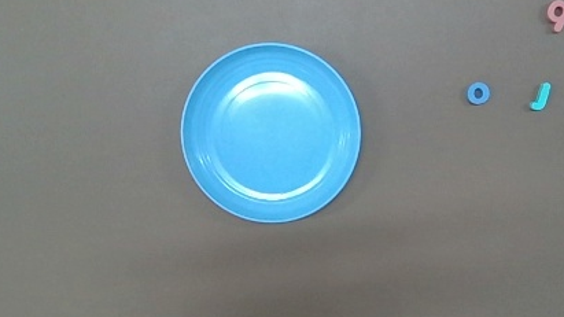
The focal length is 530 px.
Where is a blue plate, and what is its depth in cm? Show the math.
Position in the image: (272, 129)
Edge pixels: (181, 132), (360, 132)
Apparent span = 360 - 181 = 179 px
Actual span ≈ 19.5 cm
Depth = focal length · actual span / apparent span = 530 · 19.5 / 179 = 57.7 cm
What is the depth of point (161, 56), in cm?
59.3
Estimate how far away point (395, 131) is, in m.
0.608
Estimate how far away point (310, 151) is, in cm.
60.2
